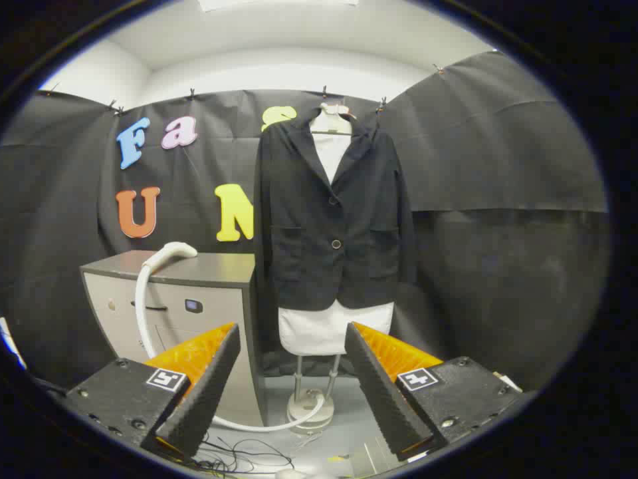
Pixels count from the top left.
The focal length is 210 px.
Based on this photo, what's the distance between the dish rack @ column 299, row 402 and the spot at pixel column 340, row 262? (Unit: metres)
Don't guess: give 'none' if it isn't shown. none
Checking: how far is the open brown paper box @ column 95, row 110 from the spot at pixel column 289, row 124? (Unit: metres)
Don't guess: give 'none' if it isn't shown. none
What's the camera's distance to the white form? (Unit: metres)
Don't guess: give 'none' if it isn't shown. The depth of the white form is 0.538 meters.
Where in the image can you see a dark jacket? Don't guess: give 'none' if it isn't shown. column 330, row 225
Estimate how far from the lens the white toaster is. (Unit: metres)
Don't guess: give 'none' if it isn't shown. none
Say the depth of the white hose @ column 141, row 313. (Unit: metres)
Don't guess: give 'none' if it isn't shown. The white hose @ column 141, row 313 has a depth from the camera of 0.296 meters.
